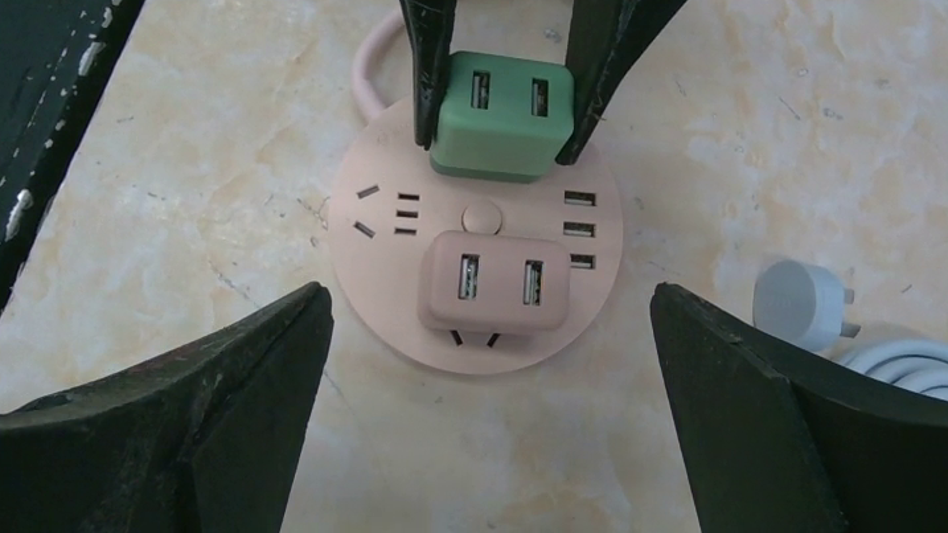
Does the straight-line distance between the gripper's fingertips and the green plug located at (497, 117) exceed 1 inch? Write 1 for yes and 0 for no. 1
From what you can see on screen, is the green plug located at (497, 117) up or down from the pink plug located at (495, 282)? up
